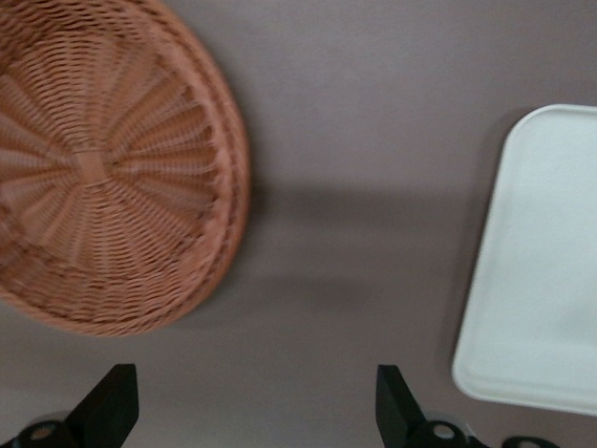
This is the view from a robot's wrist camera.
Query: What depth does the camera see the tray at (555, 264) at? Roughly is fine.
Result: 35 centimetres.
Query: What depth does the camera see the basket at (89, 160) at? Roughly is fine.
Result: 36 centimetres.
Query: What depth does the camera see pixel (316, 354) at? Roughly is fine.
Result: 40 centimetres.
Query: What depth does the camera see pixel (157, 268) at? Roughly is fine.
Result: 38 centimetres.
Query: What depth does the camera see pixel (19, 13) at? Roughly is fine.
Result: 31 centimetres.
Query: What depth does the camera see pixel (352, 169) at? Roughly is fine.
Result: 35 centimetres.
